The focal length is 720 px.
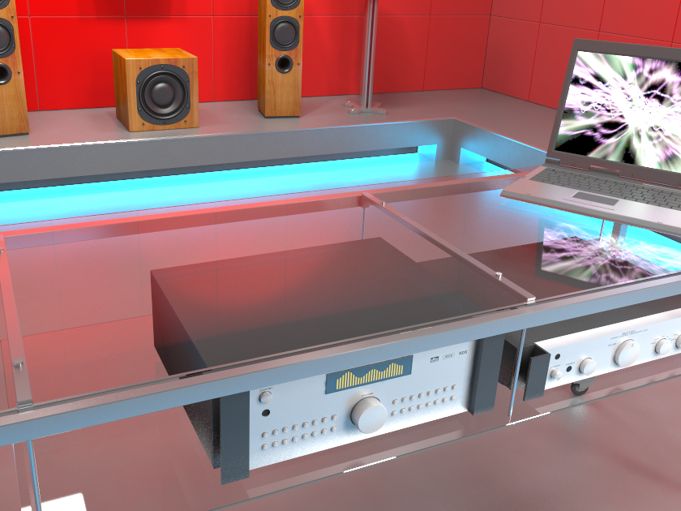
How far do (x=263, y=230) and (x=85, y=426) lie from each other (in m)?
0.52

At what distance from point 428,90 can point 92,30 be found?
227 centimetres

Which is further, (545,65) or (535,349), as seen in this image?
(545,65)

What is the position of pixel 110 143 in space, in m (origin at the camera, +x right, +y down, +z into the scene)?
(-1.09, -0.53, 3.34)

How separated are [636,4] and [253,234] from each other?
3504 mm

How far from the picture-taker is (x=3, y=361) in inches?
31.5

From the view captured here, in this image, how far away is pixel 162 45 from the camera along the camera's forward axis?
4048 mm

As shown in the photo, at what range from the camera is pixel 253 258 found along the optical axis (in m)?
1.10

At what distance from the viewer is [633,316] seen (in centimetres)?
125

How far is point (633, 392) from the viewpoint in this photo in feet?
6.83

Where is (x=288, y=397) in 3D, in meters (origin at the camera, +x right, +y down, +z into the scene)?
(-0.07, 0.18, 0.93)

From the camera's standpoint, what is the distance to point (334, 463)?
0.99m

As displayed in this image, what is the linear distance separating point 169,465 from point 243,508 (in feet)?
2.15

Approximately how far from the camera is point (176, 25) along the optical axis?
404 centimetres

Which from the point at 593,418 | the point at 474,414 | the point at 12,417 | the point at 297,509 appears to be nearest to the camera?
the point at 12,417

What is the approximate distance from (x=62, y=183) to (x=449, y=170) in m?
2.08

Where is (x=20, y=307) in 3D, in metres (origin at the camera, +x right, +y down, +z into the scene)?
(-0.41, 0.07, 0.92)

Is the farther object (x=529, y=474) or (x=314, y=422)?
(x=529, y=474)

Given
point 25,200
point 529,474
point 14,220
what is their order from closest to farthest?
1. point 529,474
2. point 14,220
3. point 25,200

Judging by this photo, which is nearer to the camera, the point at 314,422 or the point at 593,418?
the point at 314,422

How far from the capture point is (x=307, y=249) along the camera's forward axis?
3.76 ft

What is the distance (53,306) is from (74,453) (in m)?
0.21

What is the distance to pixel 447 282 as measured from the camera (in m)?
1.06
